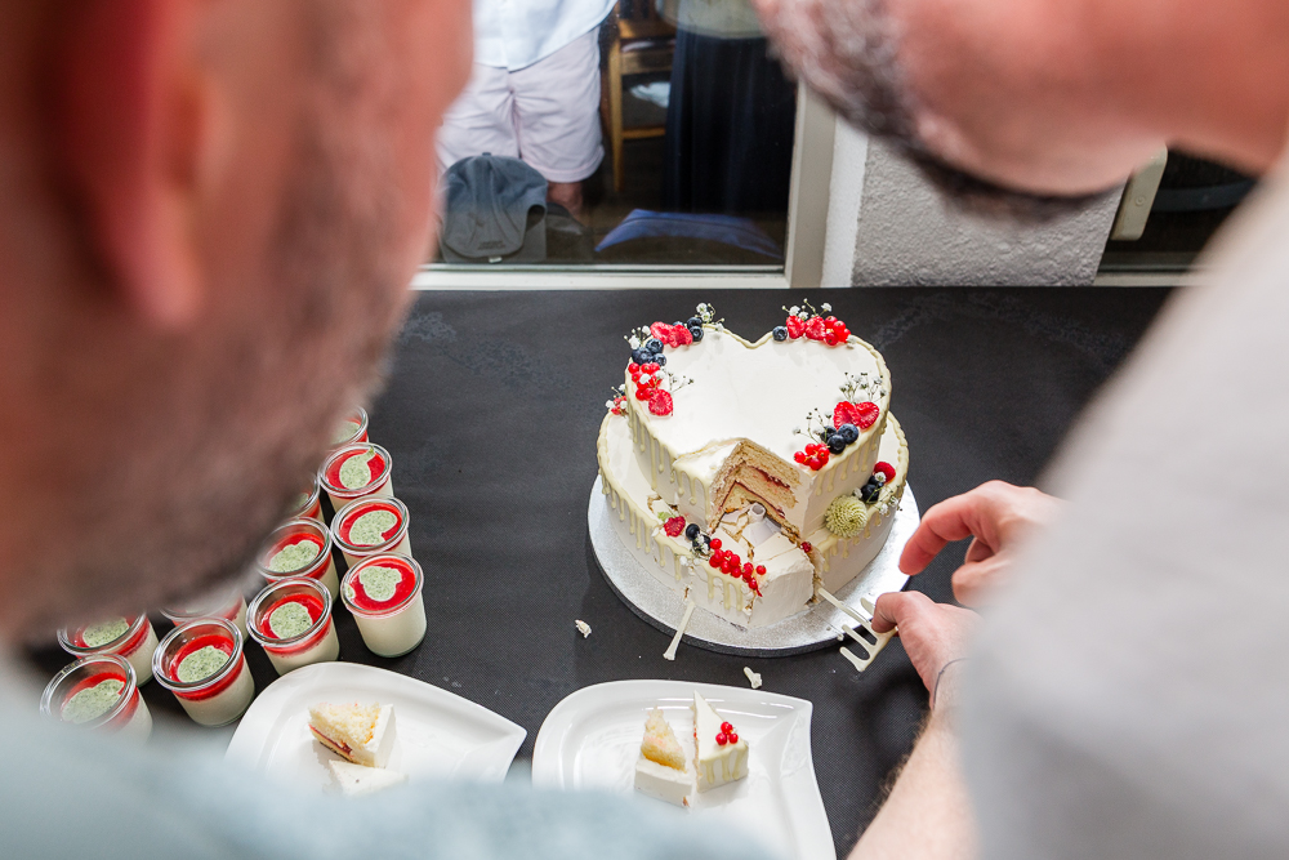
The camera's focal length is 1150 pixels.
Is the white frosted cake near 753,462 in front of the point at 870,68, as seen from the camera?
A. Yes
B. No
Answer: B. No
Give the depth of the panna cotta dessert near 99,698 relative to the camera.
A. 17.2 inches
B. 34.5 inches
Answer: B. 34.5 inches
Can you tell how far the slice of cake on plate near 663,762 is from the camera?
A. 67.4 inches
B. 34.4 inches
C. 132.0 inches
Answer: B. 34.4 inches
Give the depth of the cut cake slice near 355,731 relative to the camera.
A. 53.2 inches
B. 34.8 inches
Answer: B. 34.8 inches
What depth does the camera see the oval white plate near 418,727 at?
A. 21.6 inches
B. 12.9 inches
C. 60.9 inches
D. 36.3 inches
Answer: D. 36.3 inches
Which is nearer to us in this shot, the point at 103,680 or the point at 670,343?
A. the point at 103,680
B. the point at 670,343
Answer: A. the point at 103,680
Checking: how far is the cake stand base near 726,632 from my camera right now?
A. 37.9 inches
B. 22.8 inches
C. 104.7 inches
D. 63.0 inches
Answer: A. 37.9 inches
Depth reading at the point at 1287,62?
A. 19.2 inches
B. 8.8 inches
C. 41.8 inches
D. 90.7 inches
Answer: A. 19.2 inches
